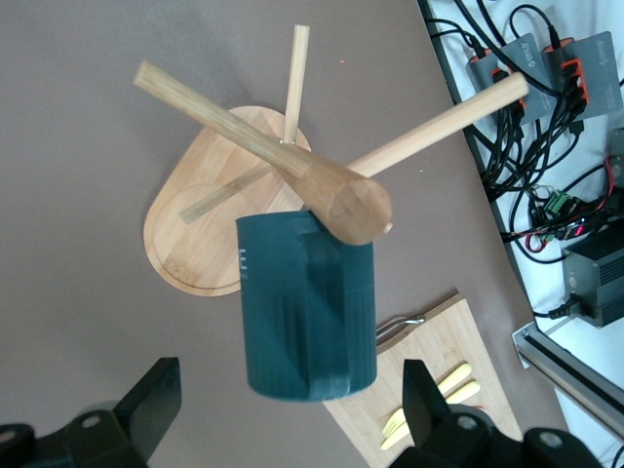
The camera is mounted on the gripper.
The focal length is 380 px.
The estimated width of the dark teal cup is 0.070 metres.
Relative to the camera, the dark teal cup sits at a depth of 0.181 metres.
